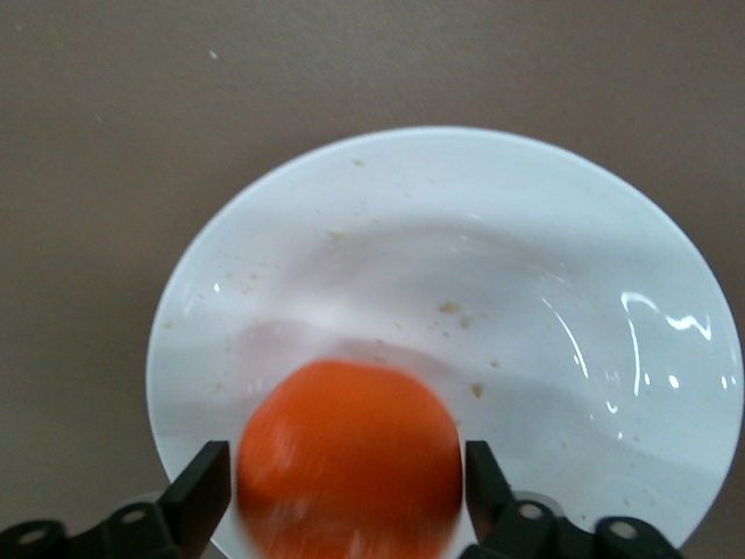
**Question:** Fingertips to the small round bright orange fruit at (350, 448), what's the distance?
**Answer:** roughly 0.034 m

